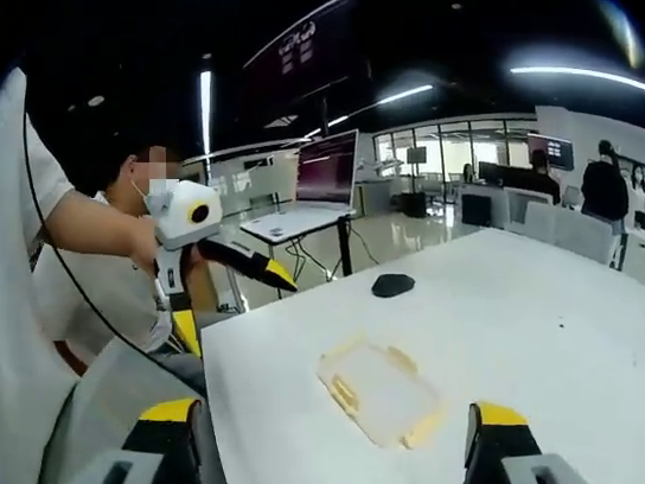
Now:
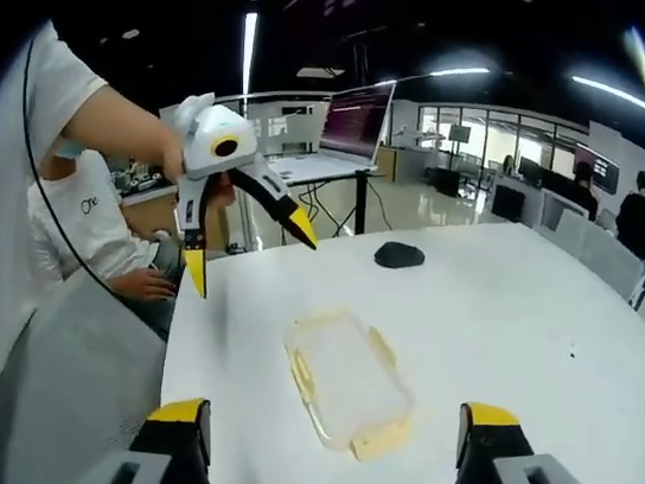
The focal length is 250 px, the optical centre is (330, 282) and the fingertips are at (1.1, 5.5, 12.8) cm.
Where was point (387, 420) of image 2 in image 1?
[422, 414]
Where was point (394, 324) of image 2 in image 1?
[407, 340]
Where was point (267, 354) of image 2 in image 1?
[304, 386]
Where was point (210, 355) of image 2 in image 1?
[250, 398]
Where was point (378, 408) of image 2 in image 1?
[412, 407]
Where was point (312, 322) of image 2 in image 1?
[337, 353]
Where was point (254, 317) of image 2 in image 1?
[282, 359]
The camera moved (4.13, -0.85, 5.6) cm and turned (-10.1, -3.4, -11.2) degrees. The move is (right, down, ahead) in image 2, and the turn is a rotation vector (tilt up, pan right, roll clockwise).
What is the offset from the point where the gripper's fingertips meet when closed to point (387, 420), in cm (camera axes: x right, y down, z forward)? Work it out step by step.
Match in image 1: (422, 414)
Lens distortion: too large to triangulate
Depth: about 22.4 cm
Right of the camera: about 5.9 cm
Down from the camera: about 14.1 cm
From the fingertips = (right, down, depth) - fingertips = (5.9, 14.1, 22.4) - (1.1, 5.5, 12.8) = (4.8, 8.6, 9.6) cm
Is that point where the fingertips would close? no
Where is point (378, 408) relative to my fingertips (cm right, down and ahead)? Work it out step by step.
Match in image 1: (412, 407)
Lens distortion: too large to triangulate
Depth: about 23.6 cm
Right of the camera: about 5.1 cm
Down from the camera: about 13.3 cm
From the fingertips = (right, down, depth) - fingertips = (5.1, 13.3, 23.6) - (1.1, 5.5, 12.8) = (4.0, 7.8, 10.8) cm
Is that point where the fingertips would close? no
